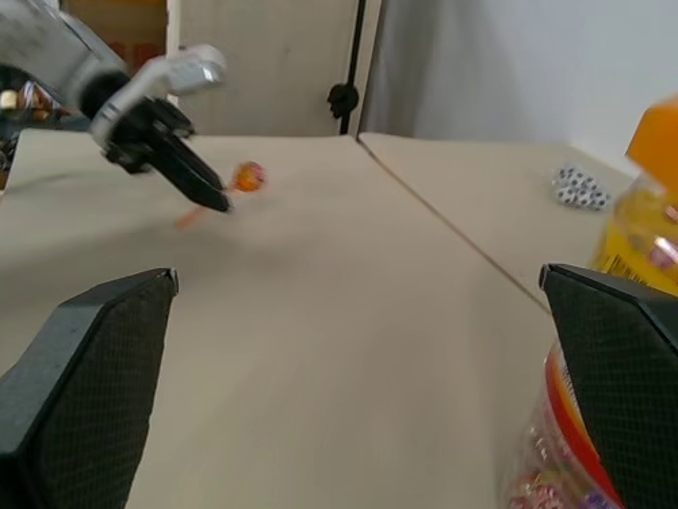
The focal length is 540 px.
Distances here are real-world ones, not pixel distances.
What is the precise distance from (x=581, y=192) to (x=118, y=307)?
0.620 metres

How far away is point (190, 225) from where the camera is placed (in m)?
0.470

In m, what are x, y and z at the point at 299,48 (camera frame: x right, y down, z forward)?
(-0.070, -0.368, 0.949)

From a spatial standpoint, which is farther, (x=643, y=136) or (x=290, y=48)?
(x=290, y=48)

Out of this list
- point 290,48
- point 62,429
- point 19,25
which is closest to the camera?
point 62,429

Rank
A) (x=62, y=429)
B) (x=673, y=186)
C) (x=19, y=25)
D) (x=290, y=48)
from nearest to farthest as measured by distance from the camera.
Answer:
(x=62, y=429)
(x=673, y=186)
(x=19, y=25)
(x=290, y=48)

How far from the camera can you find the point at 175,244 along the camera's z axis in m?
0.442

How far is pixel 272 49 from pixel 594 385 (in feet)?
3.119

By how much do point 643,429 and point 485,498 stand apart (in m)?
0.211

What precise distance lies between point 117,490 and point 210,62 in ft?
1.219

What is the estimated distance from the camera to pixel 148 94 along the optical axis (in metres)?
0.398

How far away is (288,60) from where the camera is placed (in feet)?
3.127

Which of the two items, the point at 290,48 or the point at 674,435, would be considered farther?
the point at 290,48

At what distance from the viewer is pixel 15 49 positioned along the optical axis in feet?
1.207

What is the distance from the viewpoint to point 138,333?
83 mm

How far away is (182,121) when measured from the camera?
418mm

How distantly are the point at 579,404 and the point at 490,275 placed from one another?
1.227 feet

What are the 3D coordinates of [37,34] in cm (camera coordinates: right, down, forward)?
(-21.2, -15.5, 37.1)

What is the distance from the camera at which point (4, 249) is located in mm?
386

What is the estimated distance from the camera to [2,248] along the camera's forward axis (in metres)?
0.387

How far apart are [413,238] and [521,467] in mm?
282

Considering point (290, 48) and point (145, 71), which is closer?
point (145, 71)

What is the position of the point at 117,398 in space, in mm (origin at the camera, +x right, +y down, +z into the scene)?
(-31, 20, 74)
